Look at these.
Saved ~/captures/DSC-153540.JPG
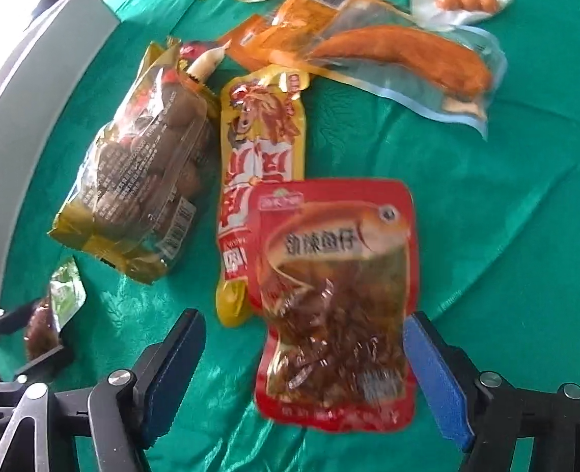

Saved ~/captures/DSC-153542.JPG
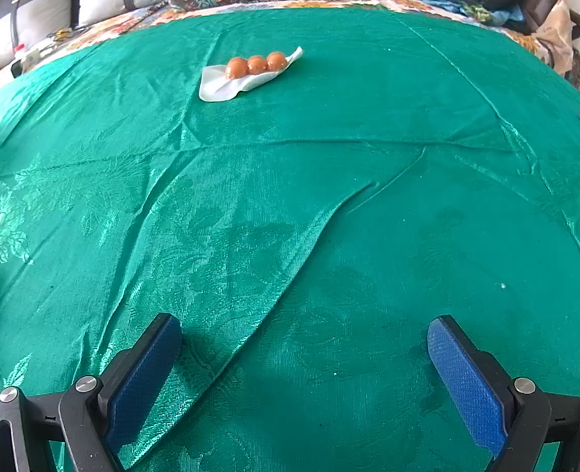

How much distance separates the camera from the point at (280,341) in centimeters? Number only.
11.5
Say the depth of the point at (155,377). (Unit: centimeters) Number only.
8.8
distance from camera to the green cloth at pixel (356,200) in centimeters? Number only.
15.5
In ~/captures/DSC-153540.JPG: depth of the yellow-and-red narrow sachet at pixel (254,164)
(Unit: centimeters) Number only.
15.1
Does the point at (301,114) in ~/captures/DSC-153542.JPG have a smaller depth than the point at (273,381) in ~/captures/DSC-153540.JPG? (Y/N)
N
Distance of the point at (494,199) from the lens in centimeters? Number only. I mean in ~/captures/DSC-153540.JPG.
12.2
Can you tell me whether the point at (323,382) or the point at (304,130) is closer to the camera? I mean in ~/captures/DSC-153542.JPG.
point at (323,382)
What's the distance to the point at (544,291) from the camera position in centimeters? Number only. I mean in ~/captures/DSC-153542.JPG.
11.8
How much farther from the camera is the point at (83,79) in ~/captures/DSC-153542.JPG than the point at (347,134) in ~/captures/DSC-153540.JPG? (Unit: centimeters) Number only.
13.6
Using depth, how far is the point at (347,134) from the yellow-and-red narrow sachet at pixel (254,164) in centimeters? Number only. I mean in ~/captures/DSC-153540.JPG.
5.0
